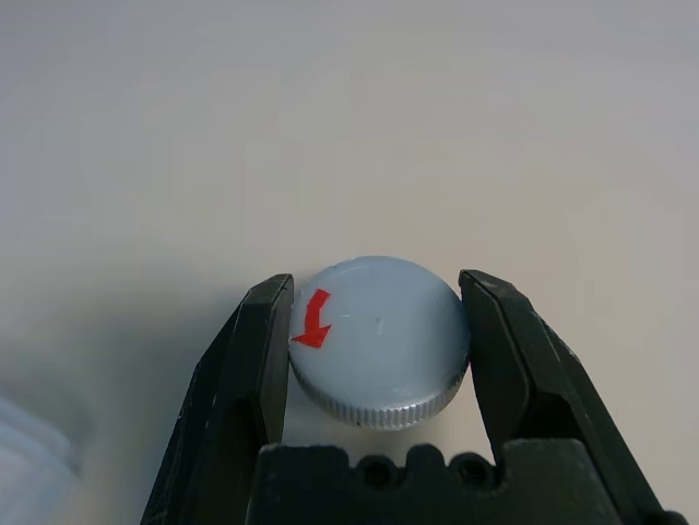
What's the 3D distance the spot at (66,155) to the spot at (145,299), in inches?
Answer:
4.8 inches
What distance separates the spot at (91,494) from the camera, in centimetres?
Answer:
14.0 centimetres
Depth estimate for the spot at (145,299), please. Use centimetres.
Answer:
18.5 centimetres
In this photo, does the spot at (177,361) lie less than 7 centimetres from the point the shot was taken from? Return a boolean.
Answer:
False
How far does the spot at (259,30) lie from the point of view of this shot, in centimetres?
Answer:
34.4 centimetres
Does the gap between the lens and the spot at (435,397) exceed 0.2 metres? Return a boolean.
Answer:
False
